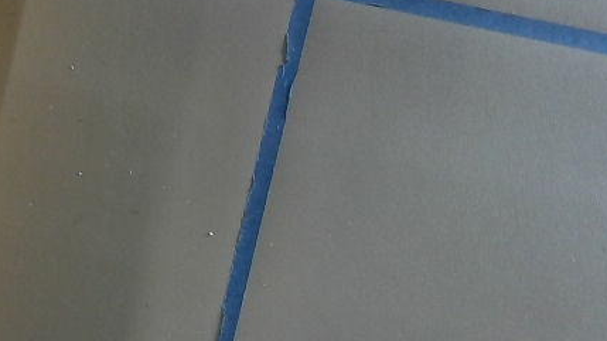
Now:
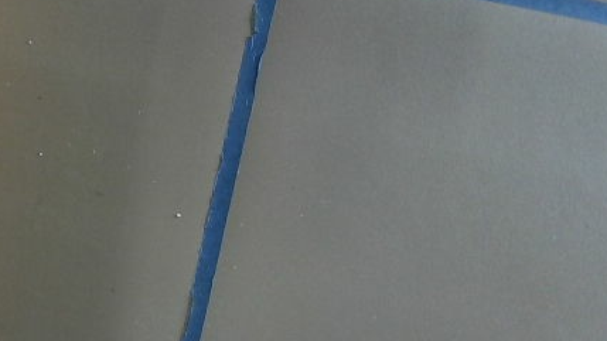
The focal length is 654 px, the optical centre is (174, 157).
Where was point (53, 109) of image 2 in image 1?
[92, 131]
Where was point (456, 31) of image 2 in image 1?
[478, 62]
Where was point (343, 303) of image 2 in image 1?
[368, 321]
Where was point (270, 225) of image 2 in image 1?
[299, 245]
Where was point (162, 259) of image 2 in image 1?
[194, 276]
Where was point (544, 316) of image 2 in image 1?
[563, 336]
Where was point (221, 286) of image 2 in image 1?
[251, 303]
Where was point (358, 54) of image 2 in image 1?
[385, 83]
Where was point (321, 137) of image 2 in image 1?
[349, 162]
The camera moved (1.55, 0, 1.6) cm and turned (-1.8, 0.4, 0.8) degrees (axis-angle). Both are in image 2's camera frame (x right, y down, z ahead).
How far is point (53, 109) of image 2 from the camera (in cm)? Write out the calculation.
Match in image 1: (92, 131)
Lens distortion: small
Corrected for the turn = (92, 131) rotated by (1.8, -0.4, -0.8) degrees = (87, 112)
Disparity in x = 87 - 53 = 34 px
Pixels from centre = 87 - 174 = -87 px
Depth = (focal length × move right - pixels from centre × move ahead) / disparity = (654 × 1.55 - (-87) × 1.6) / 34 = (1013.7 - (-139.2)) / 34 = 1152.9 / 34 = 33.9 cm
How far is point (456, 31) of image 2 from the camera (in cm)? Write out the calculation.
Match in image 1: (478, 62)
Lens distortion: small
Corrected for the turn = (478, 62) rotated by (1.8, -0.4, -0.8) degrees = (473, 37)
Disparity in x = 473 - 456 = 17 px
Pixels from centre = 473 - 174 = 299 px
Depth = (focal length × move right - pixels from centre × move ahead) / disparity = (654 × 1.55 - 299 × 1.6) / 17 = (1013.7 - 478.4) / 17 = 535.3 / 17 = 31.5 cm
